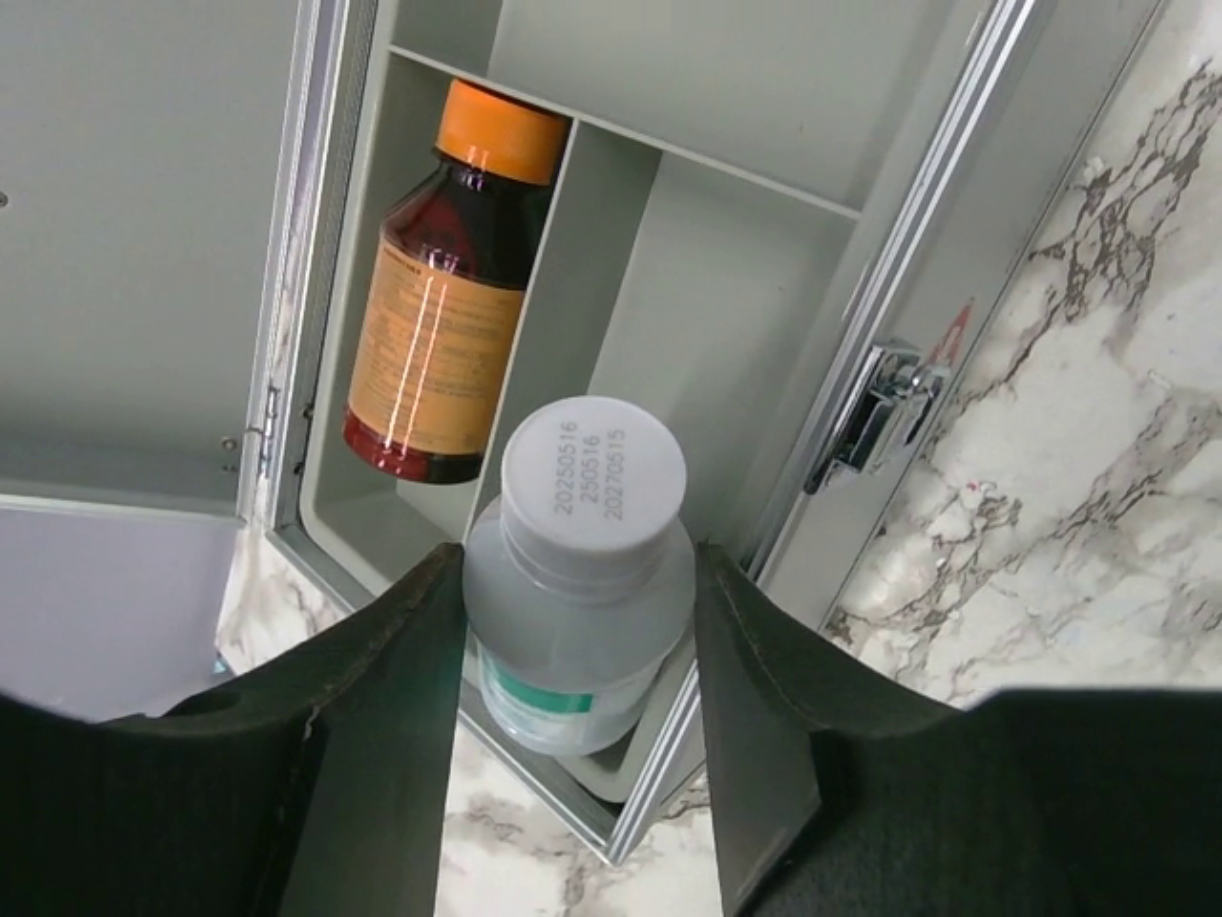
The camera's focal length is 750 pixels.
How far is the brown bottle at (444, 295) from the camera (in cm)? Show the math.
Real size ≈ 9.8 cm
Endpoints: (398, 477), (495, 95)
Size in the image = √((495 − 398)² + (477 − 95)²) = 394 px
Distance = focal length × real size ÷ size in the image = 750 × 9.8 ÷ 394 = 18.7 cm
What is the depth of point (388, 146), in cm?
19.7
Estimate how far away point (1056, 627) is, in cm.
22.5
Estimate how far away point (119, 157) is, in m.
0.22
